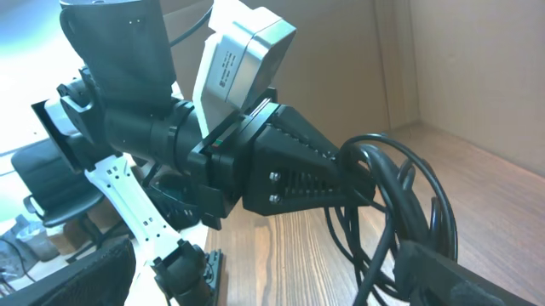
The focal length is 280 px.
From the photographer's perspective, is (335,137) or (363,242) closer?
(363,242)

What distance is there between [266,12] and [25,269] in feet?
10.585

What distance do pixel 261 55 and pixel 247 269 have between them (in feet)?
1.906

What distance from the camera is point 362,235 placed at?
597 millimetres

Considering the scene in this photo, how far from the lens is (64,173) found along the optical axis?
2.342 m

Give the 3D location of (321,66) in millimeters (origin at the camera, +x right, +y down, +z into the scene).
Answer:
(169, -279, 896)

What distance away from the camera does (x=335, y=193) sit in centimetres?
17.5

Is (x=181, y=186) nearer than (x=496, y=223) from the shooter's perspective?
Yes

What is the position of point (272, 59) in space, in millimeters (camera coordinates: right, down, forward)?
(1, -46, 137)

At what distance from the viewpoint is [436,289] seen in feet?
0.248

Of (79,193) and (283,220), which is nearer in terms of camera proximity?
(283,220)

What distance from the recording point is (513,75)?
1.900 ft

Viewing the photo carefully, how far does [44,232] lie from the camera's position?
237.1 centimetres

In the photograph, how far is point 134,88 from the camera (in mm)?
186

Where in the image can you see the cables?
[400, 201]

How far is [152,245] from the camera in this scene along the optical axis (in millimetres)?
456

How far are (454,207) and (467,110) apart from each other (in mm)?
314

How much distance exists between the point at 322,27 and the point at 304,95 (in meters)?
0.216
